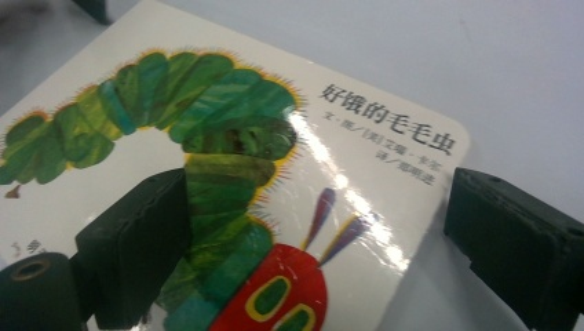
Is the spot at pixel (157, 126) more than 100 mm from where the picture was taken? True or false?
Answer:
true
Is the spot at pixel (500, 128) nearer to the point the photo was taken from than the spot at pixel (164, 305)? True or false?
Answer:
false
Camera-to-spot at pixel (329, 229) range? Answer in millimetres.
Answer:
104
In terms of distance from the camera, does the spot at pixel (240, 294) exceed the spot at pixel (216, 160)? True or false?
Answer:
false
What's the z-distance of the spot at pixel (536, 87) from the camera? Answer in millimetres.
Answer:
118
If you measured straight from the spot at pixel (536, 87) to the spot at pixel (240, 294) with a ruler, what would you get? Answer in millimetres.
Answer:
135
